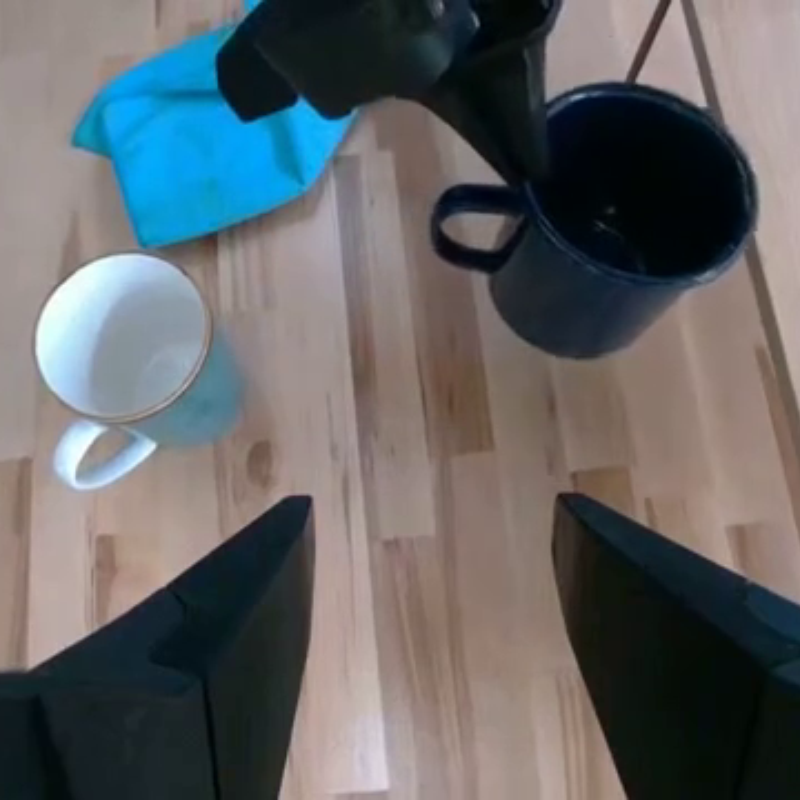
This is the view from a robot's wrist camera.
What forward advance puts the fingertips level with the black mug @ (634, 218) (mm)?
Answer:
240 mm more.
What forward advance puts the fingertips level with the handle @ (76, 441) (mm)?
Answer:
256 mm more.
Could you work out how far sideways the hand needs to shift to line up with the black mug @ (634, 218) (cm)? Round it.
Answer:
Around 11 cm right.
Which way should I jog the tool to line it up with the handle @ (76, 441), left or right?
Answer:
Left!
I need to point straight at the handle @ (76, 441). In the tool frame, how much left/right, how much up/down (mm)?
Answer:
You'd move 170 mm left and 100 mm down.
